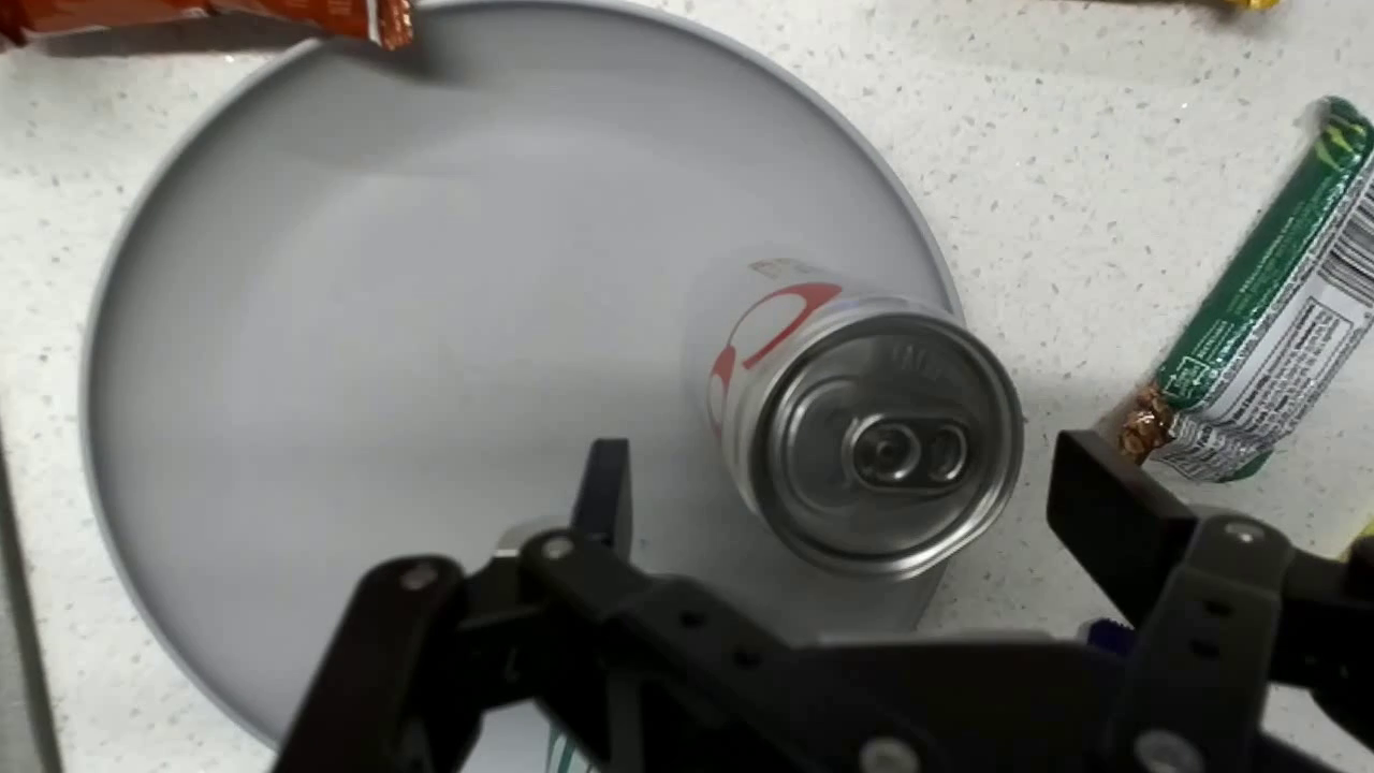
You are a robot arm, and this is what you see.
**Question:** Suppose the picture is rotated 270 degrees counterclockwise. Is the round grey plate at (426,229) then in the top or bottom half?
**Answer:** Top

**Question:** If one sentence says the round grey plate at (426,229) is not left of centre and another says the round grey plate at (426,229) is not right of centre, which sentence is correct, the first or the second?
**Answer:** The second

